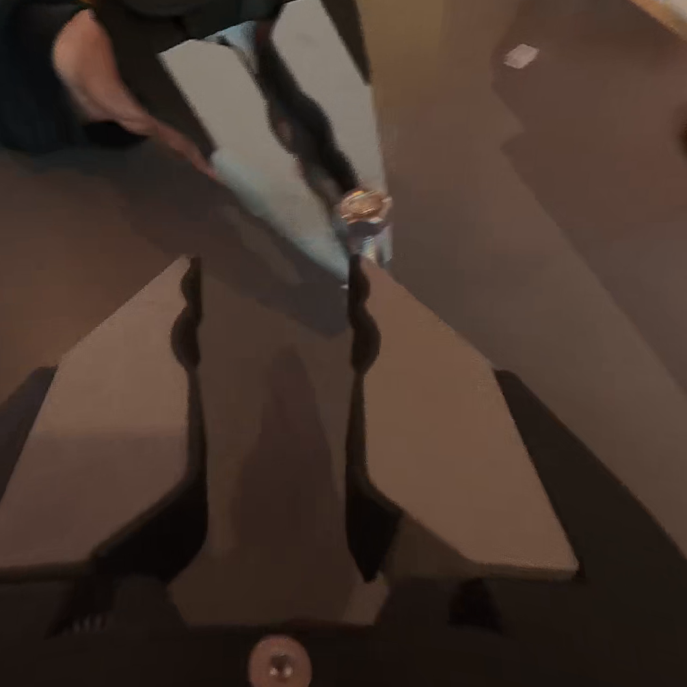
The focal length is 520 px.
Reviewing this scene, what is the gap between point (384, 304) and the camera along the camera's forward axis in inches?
4.46

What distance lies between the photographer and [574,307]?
9.29 inches

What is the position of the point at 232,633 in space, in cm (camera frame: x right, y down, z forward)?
(-1.2, 2.9, 5.4)

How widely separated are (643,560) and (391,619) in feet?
0.107

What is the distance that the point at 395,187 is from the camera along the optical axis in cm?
27.8

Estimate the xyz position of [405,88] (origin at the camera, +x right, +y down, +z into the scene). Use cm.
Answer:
(3.5, -15.9, 32.1)

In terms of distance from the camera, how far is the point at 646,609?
0.066m

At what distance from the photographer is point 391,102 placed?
12.36 inches

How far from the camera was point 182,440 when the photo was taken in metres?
0.077

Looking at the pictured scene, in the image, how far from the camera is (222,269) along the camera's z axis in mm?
254

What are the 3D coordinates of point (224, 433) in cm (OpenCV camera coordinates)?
(-5.1, 3.6, 21.1)

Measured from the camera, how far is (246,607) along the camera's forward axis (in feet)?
0.591

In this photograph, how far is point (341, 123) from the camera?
0.184 meters
